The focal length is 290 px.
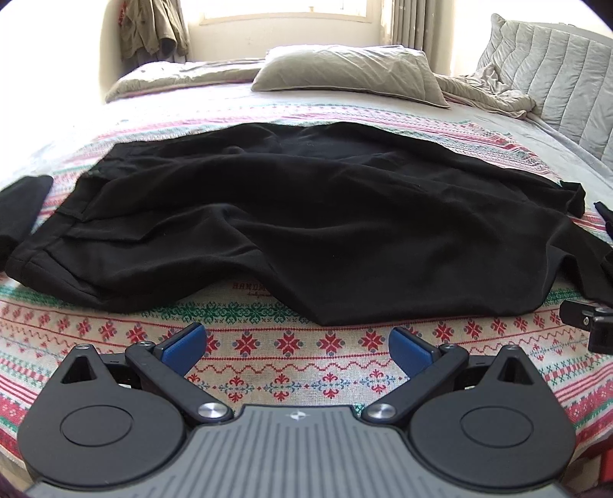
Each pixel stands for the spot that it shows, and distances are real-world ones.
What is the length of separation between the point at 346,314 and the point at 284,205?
0.13m

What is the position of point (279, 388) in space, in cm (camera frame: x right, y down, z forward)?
(-1.1, 7.5, 15.8)

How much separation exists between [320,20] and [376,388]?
8.625 feet

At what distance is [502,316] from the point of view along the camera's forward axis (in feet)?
0.62

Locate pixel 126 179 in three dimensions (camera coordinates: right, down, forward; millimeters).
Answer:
(-201, -97, 279)

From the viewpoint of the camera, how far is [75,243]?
229 millimetres

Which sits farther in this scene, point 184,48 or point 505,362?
point 184,48

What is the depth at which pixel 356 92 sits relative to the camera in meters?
0.79

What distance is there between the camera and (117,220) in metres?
0.26

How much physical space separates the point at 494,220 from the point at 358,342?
0.752 ft

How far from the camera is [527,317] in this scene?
188 millimetres

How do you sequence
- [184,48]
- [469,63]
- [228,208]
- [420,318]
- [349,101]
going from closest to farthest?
1. [420,318]
2. [228,208]
3. [349,101]
4. [469,63]
5. [184,48]

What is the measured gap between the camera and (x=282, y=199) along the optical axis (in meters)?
0.27

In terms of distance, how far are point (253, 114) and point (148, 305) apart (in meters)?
0.51

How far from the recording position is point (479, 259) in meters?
0.23

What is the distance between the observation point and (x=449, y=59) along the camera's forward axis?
5.481ft

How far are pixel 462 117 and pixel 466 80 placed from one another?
869 mm

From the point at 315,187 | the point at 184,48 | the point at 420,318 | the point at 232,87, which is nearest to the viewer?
the point at 420,318

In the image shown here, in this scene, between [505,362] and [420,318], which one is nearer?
[505,362]

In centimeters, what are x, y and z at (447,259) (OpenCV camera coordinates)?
(13.4, -0.2, 23.2)

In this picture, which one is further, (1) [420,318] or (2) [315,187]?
(2) [315,187]

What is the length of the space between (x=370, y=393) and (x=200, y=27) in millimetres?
2707

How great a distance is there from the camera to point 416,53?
0.82m
